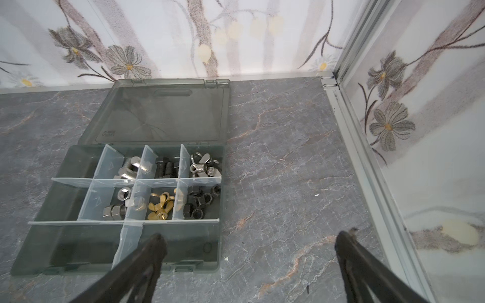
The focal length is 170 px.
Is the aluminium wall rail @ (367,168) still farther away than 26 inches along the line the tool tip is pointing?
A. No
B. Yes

A

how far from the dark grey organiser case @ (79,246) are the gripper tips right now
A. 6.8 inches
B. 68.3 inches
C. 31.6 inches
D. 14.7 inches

D

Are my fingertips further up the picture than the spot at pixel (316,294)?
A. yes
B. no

A

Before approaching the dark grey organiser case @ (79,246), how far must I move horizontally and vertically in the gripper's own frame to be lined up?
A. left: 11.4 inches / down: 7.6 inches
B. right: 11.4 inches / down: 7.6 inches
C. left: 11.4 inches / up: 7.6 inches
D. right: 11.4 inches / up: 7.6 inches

A

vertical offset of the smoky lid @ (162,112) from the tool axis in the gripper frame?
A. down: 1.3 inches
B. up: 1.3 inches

A

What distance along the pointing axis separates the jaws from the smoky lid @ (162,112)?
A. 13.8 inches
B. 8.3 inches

A

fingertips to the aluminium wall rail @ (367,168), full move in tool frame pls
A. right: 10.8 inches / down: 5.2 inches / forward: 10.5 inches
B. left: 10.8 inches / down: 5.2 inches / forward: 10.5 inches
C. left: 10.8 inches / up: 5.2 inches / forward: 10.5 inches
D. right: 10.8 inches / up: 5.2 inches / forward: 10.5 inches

A

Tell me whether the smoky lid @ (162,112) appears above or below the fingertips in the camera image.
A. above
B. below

A

